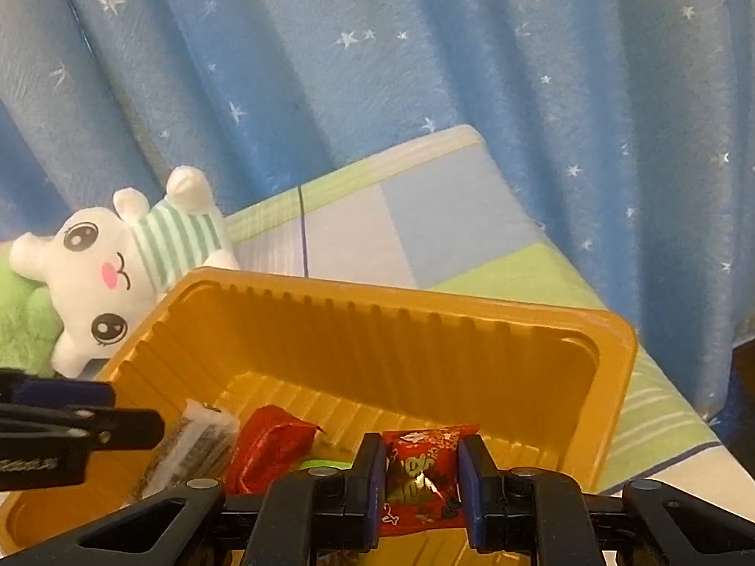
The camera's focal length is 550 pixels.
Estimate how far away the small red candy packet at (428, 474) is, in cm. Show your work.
Physical span ≈ 2.6 cm
Edge pixels: (427, 531), (429, 429)
Span in pixels = √((429 − 427)² + (531 − 429)²) = 102 px
Depth = focal length × physical span / span in pixels = 550 × 2.6 / 102 = 14.0 cm
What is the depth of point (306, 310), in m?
0.276
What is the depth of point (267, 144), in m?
0.618
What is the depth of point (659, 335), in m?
0.904
